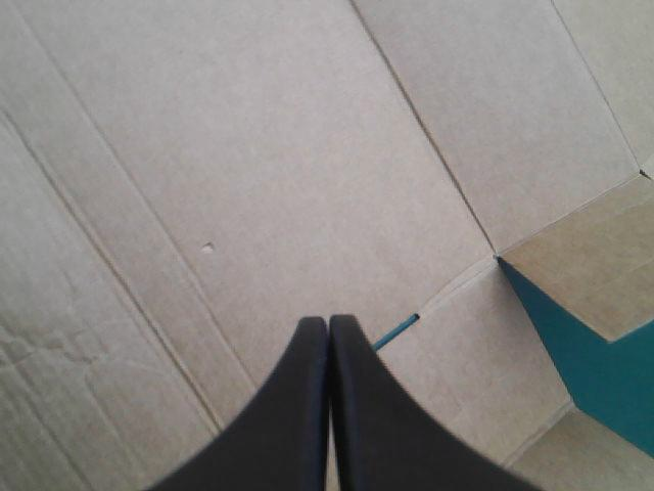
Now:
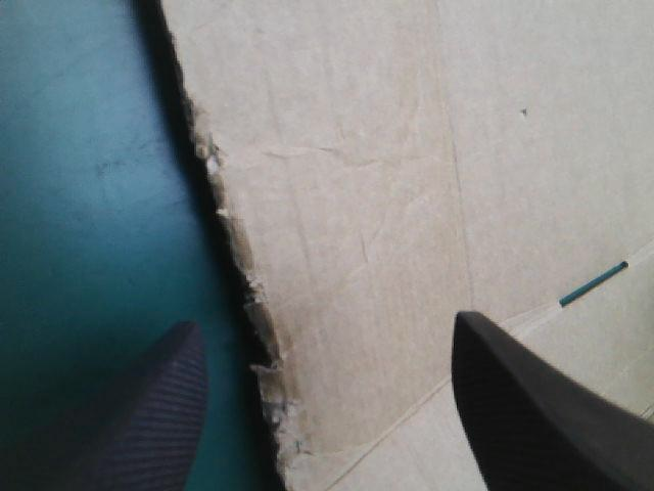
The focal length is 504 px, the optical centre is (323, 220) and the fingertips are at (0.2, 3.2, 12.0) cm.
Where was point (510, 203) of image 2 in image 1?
[223, 321]
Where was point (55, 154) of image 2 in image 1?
out of view
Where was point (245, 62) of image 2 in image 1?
out of view
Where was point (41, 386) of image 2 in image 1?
out of view
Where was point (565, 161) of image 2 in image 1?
[279, 262]
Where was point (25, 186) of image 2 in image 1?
out of view
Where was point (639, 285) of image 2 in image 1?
[446, 329]
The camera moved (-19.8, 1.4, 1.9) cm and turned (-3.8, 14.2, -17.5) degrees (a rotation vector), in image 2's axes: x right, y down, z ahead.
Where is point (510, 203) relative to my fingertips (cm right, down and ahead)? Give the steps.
Same point in image 1: (223, 321)
Lens distortion: small
Corrected for the turn = (223, 321) rotated by (3.8, -14.2, 17.5) degrees = (63, 237)
Parallax in x = 63 - 510 = -447 px
Pixels from centre = 63 - 323 = -260 px
Depth = (focal length * move right - pixels from centre * move ahead) / parallax = (504 * (-19.8) - (-260) * 1.9) / (-447) = (-9979.2 - (-494)) / (-447) = -9485.2 / (-447) = 21.2 cm
Right of the camera = (x - centre x) * depth / focal length = (510 - 323) * 21.2 / 504 = 7.9 cm
Down from the camera = (y - centre y) * depth / focal length = (203 - 220) * 21.2 / 504 = -0.7 cm
From the fingertips = (right, down, depth) - fingertips = (7.9, -0.7, 21.2) - (0.2, 3.2, 12.0) = (7.7, -3.9, 9.2) cm
Would closing now pinch that exact spot? no
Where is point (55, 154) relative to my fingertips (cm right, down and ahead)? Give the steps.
Same point in image 1: out of view, so can't triangulate
Depth by eye: about 11.8 cm
Right of the camera = (x - centre x) * depth / focal length = (55 - 323) * 11.8 / 504 = -6.3 cm
Down from the camera = (y - centre y) * depth / focal length = (154 - 220) * 11.8 / 504 = -1.5 cm
From the fingertips = (right, down, depth) - fingertips = (-6.3, -1.5, 11.8) - (0.2, 3.2, 12.0) = (-6.5, -4.7, -0.2) cm
Would closing now pinch that exact spot? no
